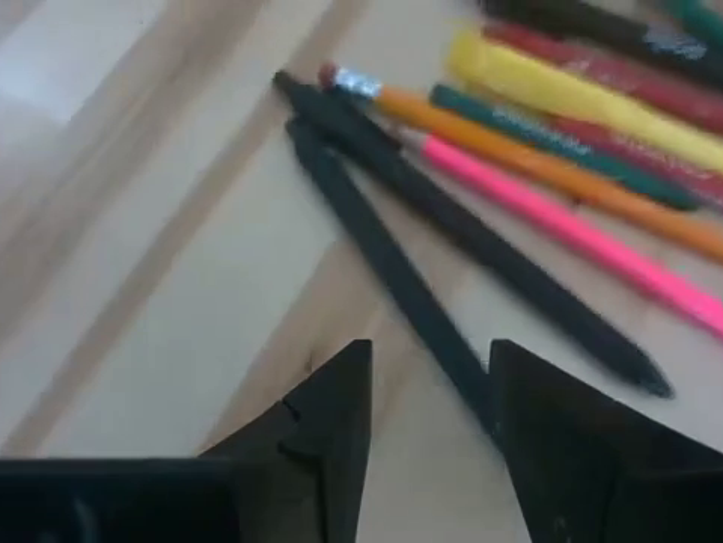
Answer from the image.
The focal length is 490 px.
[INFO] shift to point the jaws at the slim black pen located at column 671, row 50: 3.2 inches to the right; 2.7 inches up.
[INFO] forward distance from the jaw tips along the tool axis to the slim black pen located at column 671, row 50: 3.0 inches.
